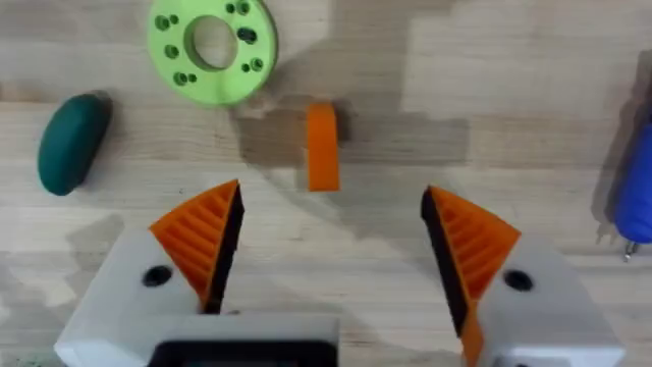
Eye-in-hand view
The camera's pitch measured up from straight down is 22 degrees.
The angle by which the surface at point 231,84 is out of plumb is 88 degrees.
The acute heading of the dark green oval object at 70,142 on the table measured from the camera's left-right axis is 59 degrees.
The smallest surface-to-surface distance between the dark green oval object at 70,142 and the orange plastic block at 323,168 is 155 mm.
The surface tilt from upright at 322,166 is 48 degrees.
